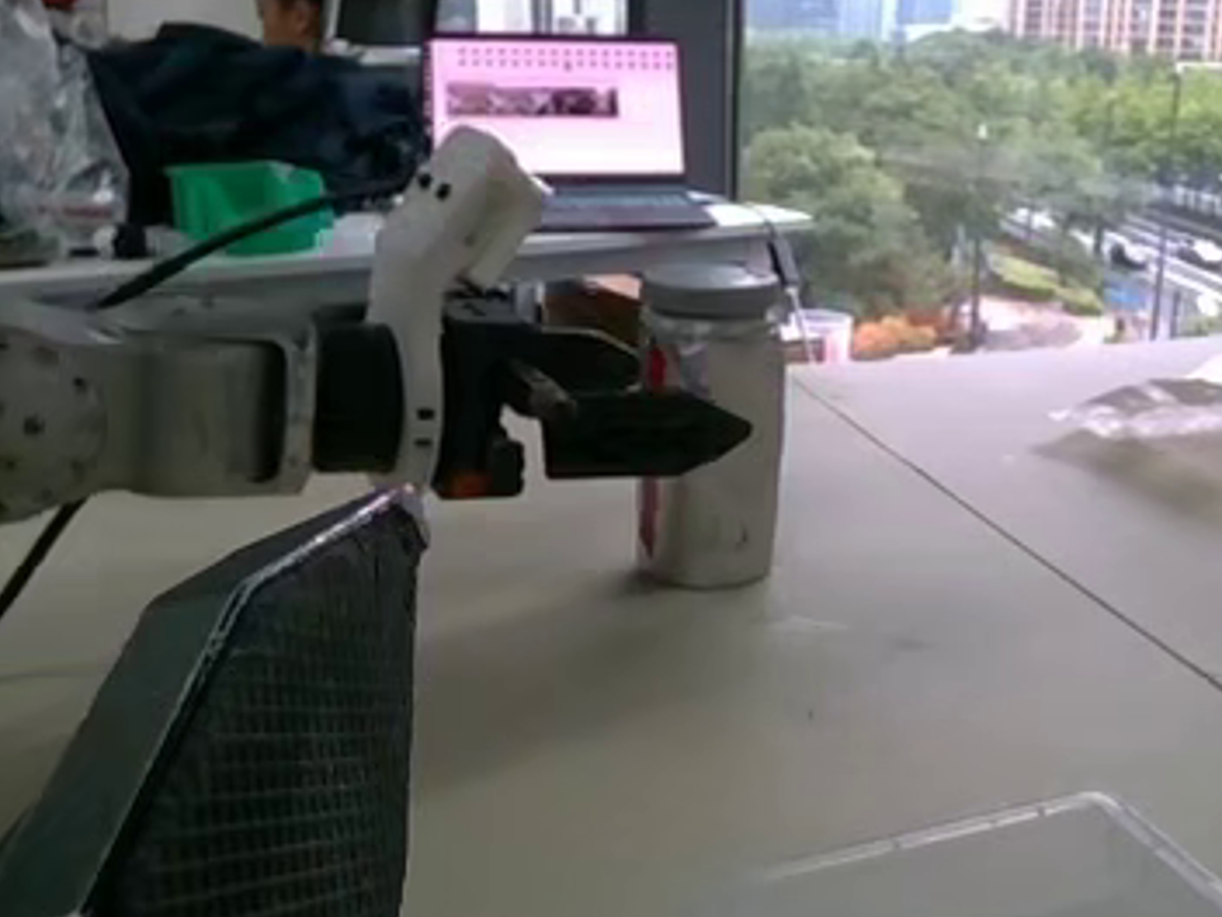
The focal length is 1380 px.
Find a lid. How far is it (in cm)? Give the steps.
Position in the image: (689, 293)
Endpoints: (643, 291), (779, 291)
Apparent span = 779 − 643 = 136 px
Physical span ≈ 4.8 cm
Distance = focal length × physical span ÷ apparent span = 1380 × 4.8 ÷ 136 = 48.7 cm
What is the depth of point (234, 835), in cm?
6.9
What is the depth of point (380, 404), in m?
0.402
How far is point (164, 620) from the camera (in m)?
0.076
